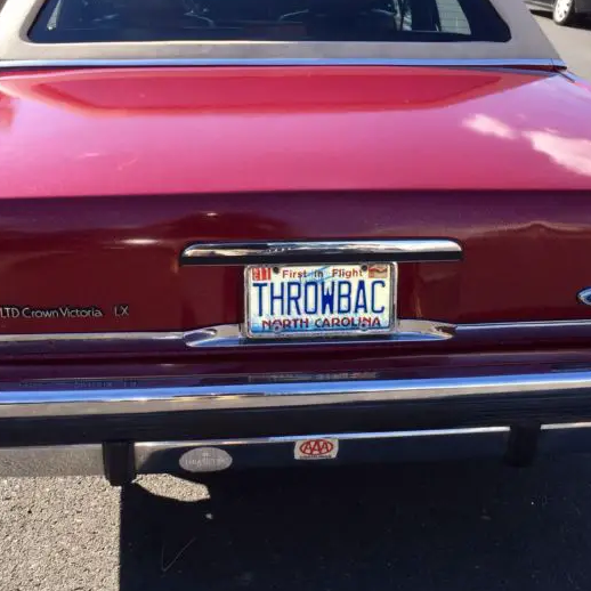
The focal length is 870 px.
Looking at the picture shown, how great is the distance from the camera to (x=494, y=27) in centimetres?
328

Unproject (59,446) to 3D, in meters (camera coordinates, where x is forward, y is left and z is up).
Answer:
(2.11, 0.57, -0.37)

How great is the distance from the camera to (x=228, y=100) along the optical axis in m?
2.53

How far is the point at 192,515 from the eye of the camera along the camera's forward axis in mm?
2850

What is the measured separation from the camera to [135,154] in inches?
83.0

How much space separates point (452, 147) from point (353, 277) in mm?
469

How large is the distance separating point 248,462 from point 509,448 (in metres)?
0.68

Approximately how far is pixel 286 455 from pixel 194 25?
68.6 inches

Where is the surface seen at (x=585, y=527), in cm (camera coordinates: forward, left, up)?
(285, -94, -75)

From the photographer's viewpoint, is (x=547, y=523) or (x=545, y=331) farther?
(x=547, y=523)

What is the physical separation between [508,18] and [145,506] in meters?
2.19

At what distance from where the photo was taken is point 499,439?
2269 millimetres

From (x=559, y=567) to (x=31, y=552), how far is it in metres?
1.61

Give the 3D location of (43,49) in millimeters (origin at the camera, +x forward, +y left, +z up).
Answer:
(2908, 848, 829)

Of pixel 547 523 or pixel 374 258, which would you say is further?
pixel 547 523

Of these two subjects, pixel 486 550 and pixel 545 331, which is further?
pixel 486 550

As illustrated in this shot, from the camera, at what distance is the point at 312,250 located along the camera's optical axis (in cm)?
200

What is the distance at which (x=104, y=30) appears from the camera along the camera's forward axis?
3.09m

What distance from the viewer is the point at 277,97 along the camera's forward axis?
257 centimetres

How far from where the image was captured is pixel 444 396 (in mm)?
2143

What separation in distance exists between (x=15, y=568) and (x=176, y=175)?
1348mm
